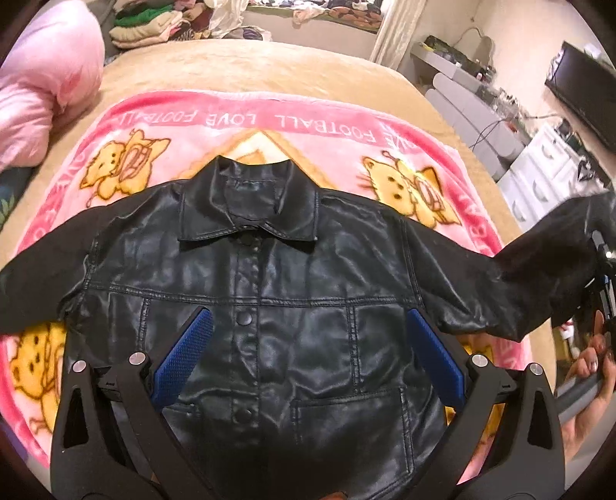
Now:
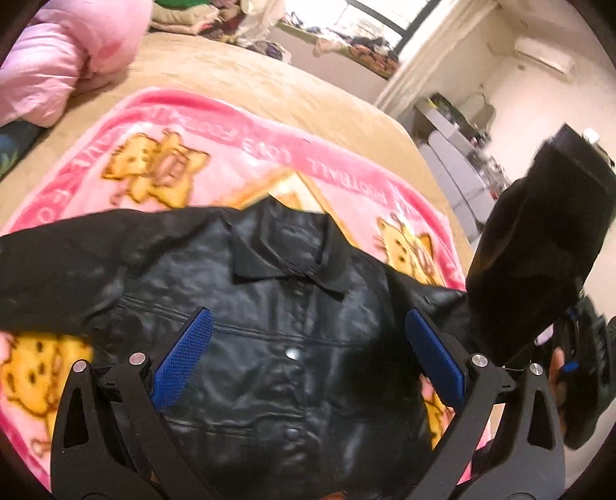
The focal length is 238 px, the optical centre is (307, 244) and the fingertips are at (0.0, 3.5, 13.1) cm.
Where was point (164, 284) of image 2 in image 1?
[119, 263]
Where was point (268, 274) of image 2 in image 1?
[216, 233]
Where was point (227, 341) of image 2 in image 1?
[174, 310]
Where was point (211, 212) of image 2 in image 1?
[164, 187]
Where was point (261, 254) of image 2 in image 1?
[208, 215]
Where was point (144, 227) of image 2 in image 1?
[102, 217]
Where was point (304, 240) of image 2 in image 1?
[262, 193]
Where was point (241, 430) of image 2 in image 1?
[185, 406]
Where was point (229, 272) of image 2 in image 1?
[177, 239]
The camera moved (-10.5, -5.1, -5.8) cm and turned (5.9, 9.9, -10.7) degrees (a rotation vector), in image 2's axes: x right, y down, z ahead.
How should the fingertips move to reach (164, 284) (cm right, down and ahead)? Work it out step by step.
Same point in image 1: (119, 263)
Lens distortion: too large to triangulate
Depth by eye ≈ 24.2 cm
Right of the camera ≈ -17.0 cm
Down from the camera ≈ 4.7 cm
From the fingertips = (right, down, depth) - fingertips = (-17.0, 4.7, 24.2) - (0.0, 3.5, 13.1) = (-17.0, 1.2, 11.1) cm
Is that point where the fingertips would close? no
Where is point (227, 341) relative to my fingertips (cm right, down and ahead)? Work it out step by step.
Same point in image 1: (174, 310)
Lens distortion: too large to triangulate
Depth by eye ≈ 25.0 cm
Right of the camera ≈ -9.4 cm
Down from the camera ≈ 11.3 cm
From the fingertips = (right, down, depth) - fingertips = (-9.4, 11.3, 25.0) - (0.0, 3.5, 13.1) = (-9.4, 7.8, 11.9) cm
Is that point where the fingertips would close? no
